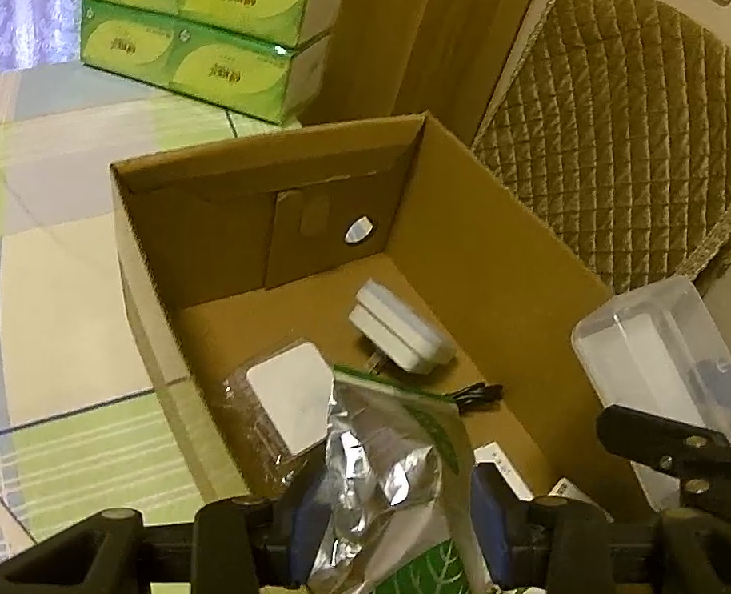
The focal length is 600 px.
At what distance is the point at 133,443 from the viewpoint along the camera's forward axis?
32.2 cm

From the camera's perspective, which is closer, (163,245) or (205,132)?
(163,245)

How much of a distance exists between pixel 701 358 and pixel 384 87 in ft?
2.408

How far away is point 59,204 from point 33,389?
0.576 ft

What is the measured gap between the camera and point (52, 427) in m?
0.315

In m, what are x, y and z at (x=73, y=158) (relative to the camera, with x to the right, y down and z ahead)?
(-0.260, -0.124, 0.477)

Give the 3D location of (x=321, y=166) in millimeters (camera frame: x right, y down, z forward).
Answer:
(-27, -81, 363)

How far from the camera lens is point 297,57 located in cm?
51.8

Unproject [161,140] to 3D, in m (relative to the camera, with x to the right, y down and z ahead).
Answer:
(-0.189, -0.145, 0.518)

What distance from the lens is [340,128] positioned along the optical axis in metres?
0.351

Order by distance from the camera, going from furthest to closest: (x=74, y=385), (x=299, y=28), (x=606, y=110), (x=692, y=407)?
1. (x=606, y=110)
2. (x=299, y=28)
3. (x=74, y=385)
4. (x=692, y=407)

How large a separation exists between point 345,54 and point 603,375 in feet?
2.217

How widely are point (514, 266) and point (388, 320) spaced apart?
0.084m

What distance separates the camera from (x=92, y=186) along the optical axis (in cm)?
45.9

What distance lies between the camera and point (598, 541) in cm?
8.2

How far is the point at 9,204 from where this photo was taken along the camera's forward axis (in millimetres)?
426

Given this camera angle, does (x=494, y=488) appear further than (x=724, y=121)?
No

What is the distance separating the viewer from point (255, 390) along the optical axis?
315 millimetres

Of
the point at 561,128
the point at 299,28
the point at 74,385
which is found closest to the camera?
the point at 74,385

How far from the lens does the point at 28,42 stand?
1.231m

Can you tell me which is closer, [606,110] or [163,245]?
[163,245]

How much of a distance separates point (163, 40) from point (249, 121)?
0.411ft

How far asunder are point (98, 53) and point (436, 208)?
1.397 feet
